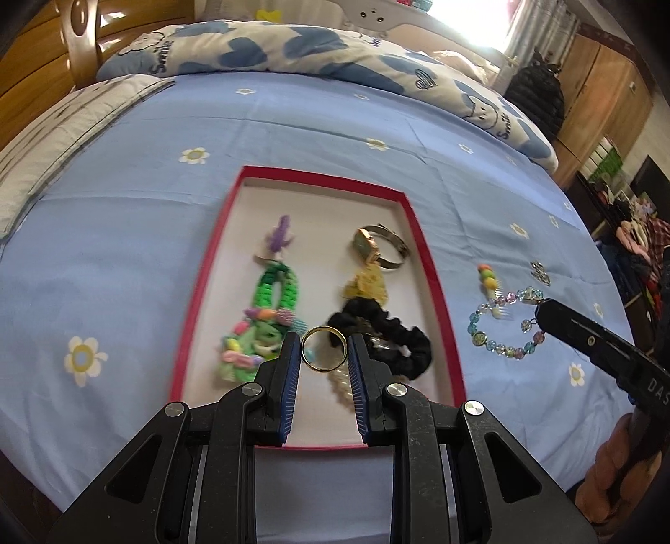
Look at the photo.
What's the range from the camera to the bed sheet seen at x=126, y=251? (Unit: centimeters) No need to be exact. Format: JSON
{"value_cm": 21}
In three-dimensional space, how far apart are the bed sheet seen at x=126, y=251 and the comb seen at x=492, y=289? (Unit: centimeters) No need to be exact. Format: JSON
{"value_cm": 43}
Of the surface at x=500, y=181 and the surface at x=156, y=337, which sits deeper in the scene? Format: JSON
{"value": "surface at x=500, y=181"}
